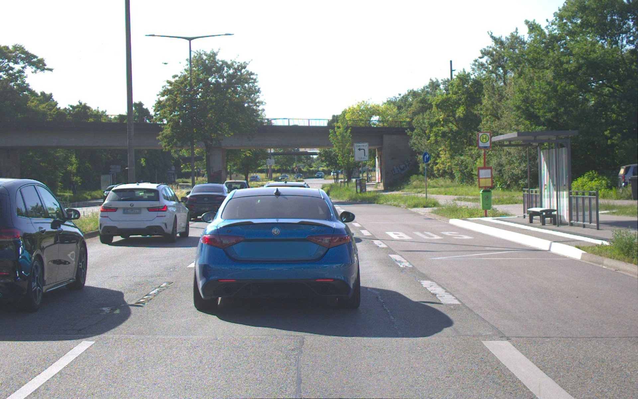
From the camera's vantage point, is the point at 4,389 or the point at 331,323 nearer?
the point at 4,389

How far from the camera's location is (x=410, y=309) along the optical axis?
13.5m

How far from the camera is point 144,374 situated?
8.98 m

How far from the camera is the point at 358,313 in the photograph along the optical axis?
12526mm

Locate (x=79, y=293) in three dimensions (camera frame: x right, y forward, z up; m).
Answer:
(-3.08, 14.80, -1.26)

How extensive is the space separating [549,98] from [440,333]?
175 ft

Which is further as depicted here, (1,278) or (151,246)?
(151,246)

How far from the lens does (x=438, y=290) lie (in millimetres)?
15605

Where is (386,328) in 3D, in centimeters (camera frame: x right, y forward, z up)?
(73, 1179, -137)

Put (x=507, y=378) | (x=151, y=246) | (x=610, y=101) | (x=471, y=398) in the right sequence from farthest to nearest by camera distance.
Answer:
(x=610, y=101)
(x=151, y=246)
(x=507, y=378)
(x=471, y=398)

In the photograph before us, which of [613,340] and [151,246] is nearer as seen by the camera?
[613,340]

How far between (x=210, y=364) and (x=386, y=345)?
1896 mm

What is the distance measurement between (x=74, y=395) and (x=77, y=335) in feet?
10.1

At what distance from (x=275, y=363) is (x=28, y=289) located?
3664mm

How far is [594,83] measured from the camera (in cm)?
6071

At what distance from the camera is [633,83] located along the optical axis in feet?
201

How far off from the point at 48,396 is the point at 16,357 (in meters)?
1.86

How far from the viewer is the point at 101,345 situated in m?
10.5

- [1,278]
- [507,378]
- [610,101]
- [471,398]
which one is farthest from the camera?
[610,101]

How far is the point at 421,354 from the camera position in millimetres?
10086

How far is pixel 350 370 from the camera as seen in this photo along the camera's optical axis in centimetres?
931

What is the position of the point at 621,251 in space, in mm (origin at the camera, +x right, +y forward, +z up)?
(5740, 21461, -1056)

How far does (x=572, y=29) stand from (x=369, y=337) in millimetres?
55996
